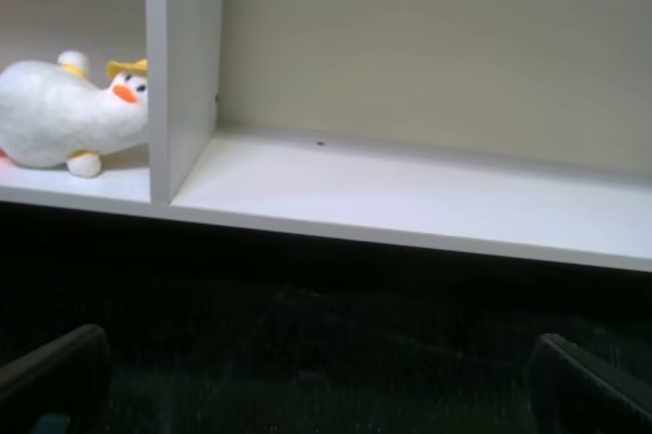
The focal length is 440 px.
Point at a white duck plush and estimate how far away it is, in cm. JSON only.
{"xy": [61, 122], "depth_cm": 29.5}
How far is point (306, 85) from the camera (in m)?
0.452
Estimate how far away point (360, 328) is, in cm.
34.3
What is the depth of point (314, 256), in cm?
42.3
